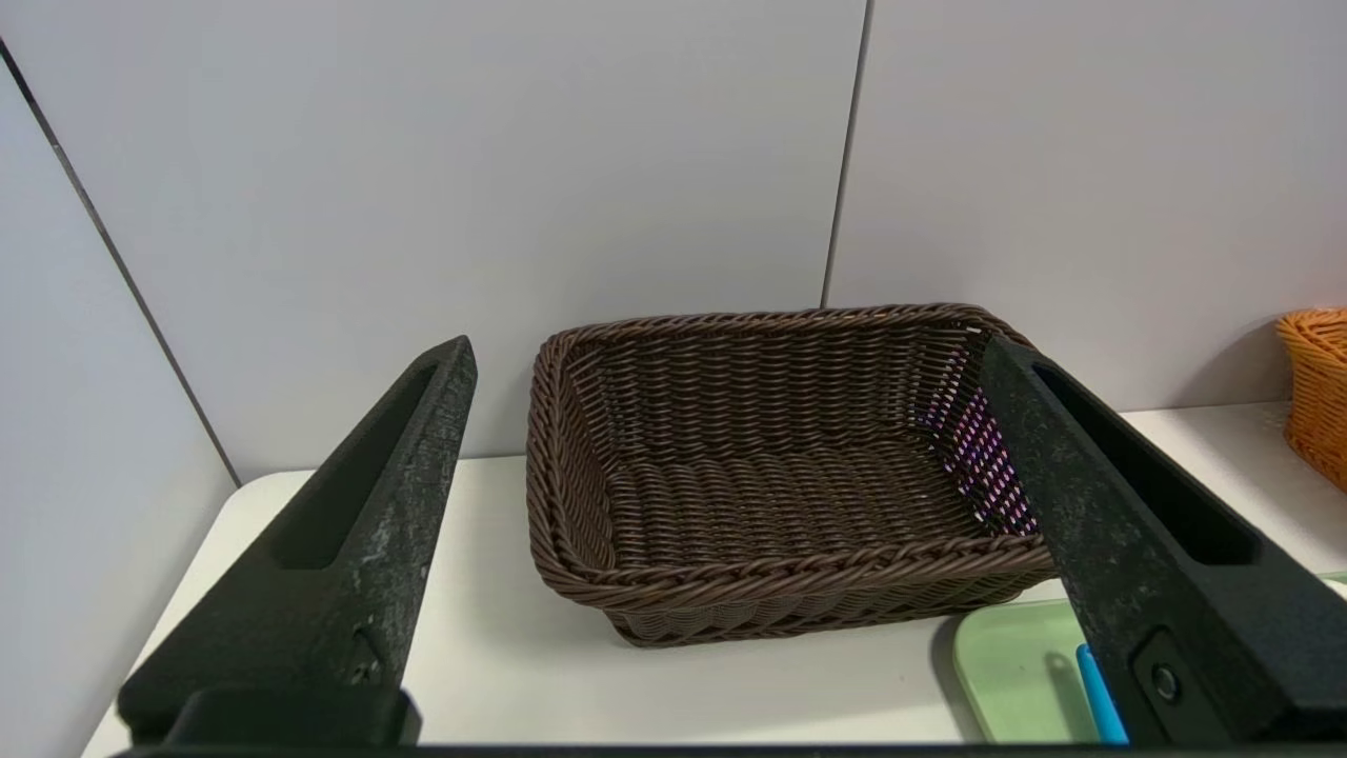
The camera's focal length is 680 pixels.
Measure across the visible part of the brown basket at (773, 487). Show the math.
Real span ≈ 18.8 cm
Opposite edges: (772, 314), (798, 633)
Span in pixels = √((798 − 772)² + (633 − 314)²) = 320 px
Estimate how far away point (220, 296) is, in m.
0.400
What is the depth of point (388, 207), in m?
0.379
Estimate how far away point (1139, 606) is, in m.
0.079
